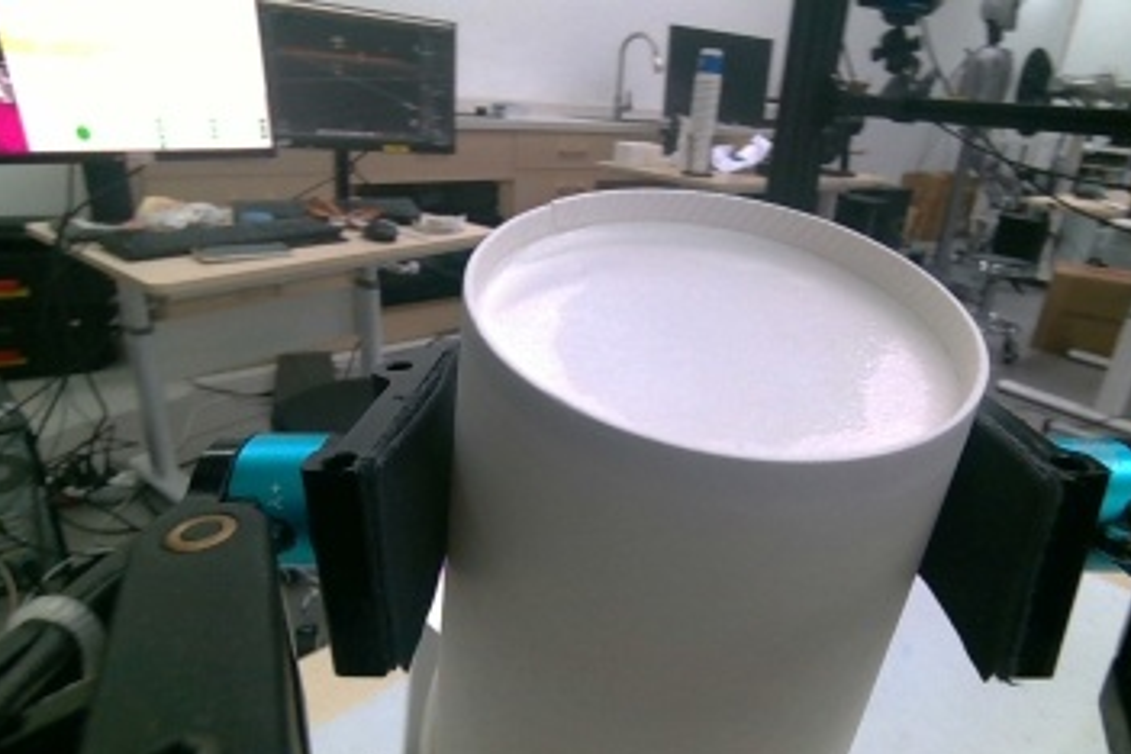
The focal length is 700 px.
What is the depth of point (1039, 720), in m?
0.431
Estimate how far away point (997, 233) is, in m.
4.344
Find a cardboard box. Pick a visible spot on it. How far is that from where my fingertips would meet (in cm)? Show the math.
Where the fingertips would meet: at (665, 432), depth ≈ 11.4 cm
Cardboard box: at (1090, 291), depth ≈ 299.6 cm
Ahead = object depth - fingertip depth = 299.6 - 11.4 = 288.2 cm
Right of the fingertips ≈ 208.2 cm
Down from the fingertips ≈ -41.6 cm
Total distance = √(ahead² + right² + down²) = √(288.2² + 208.2² + (-41.6)²) = 358.0 cm
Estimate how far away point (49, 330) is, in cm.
218.3
